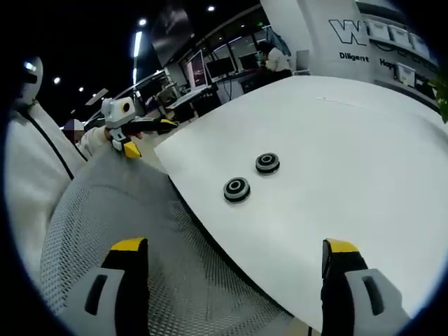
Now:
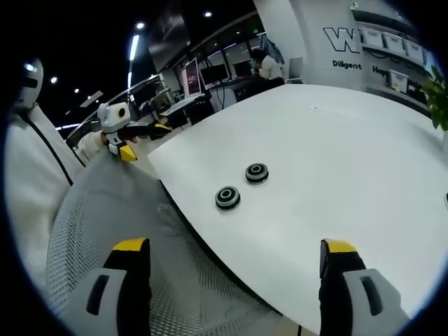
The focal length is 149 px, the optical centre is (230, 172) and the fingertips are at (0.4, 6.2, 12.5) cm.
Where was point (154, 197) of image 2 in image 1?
[160, 190]
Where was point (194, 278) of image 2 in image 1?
[200, 275]
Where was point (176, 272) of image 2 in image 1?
[181, 269]
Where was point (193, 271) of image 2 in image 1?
[200, 267]
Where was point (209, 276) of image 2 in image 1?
[217, 272]
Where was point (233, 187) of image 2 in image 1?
[242, 178]
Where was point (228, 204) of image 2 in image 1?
[237, 196]
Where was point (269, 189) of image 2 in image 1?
[280, 180]
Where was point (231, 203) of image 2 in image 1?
[240, 195]
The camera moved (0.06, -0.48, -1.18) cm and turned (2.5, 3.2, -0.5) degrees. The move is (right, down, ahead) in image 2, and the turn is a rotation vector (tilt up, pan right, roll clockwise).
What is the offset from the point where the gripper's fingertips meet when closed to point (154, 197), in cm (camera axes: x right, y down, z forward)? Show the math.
Same point in image 1: (160, 190)
Lens distortion: small
Without the rotation = (160, 190) rotated by (-2.5, -3.2, 0.5) degrees = (149, 197)
Shift in x = 149 - 154 = -5 px, too small to triangulate
Depth ≈ 30.9 cm
Right of the camera ≈ -17.5 cm
Down from the camera ≈ 5.8 cm
Offset = (right, down, depth) - fingertips = (-17.5, 5.8, 30.9) - (0.4, 6.2, 12.5) = (-17.9, -0.4, 18.4) cm
Is that point where the fingertips would close? no
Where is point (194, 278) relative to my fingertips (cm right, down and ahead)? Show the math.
Same point in image 1: (200, 275)
Lens distortion: too large to triangulate
Depth ≈ 14.7 cm
Right of the camera ≈ -4.5 cm
Down from the camera ≈ 13.4 cm
Offset = (right, down, depth) - fingertips = (-4.5, 13.4, 14.7) - (0.4, 6.2, 12.5) = (-4.9, 7.2, 2.2) cm
Is that point where the fingertips would close? no
